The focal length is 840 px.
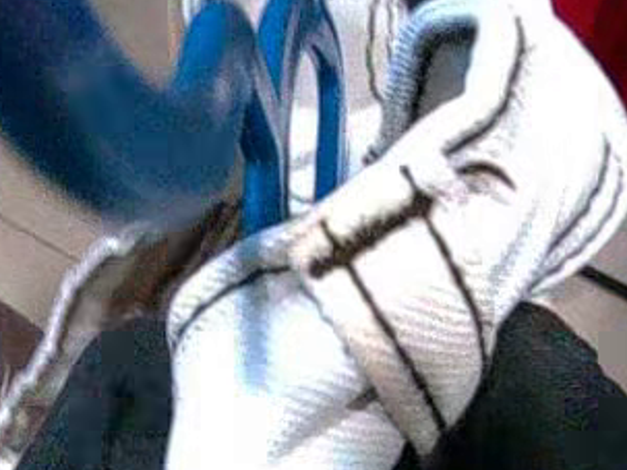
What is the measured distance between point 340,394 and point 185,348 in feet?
0.04

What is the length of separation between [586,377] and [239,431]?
30 millimetres

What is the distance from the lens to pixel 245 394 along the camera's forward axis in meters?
0.06

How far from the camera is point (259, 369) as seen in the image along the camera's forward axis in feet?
0.20

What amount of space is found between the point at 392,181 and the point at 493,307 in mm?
13

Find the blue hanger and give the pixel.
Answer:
[270, 71]

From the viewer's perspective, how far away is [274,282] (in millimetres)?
61

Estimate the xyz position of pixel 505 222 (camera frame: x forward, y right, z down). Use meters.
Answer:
(0.065, 0.015, -0.001)

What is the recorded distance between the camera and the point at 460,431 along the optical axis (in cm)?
7.0

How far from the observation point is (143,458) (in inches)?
2.39

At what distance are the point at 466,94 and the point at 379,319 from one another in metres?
0.02

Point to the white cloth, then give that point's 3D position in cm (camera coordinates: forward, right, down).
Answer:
(431,278), at (6.1, 0.9, 0.3)

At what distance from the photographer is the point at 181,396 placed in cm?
6.3

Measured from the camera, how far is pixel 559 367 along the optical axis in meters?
0.07

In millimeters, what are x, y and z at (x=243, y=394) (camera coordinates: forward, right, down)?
(60, -5, 12)

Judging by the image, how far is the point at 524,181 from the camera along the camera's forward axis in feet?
0.22
